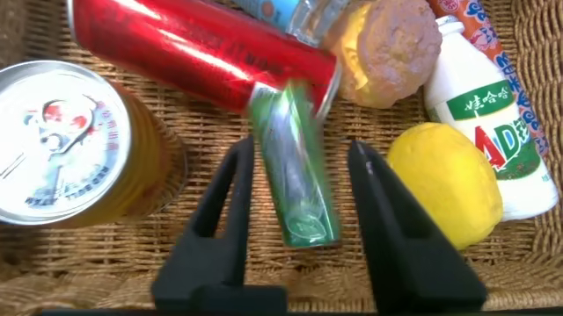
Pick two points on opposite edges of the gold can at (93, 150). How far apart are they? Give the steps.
Actual size ≈ 6.0 cm
Opposite edges: (93, 72), (93, 225)
Apparent size = 225 − 72 = 153 px
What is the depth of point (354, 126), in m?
0.224
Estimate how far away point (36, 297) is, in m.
0.142
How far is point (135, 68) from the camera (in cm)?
16.5
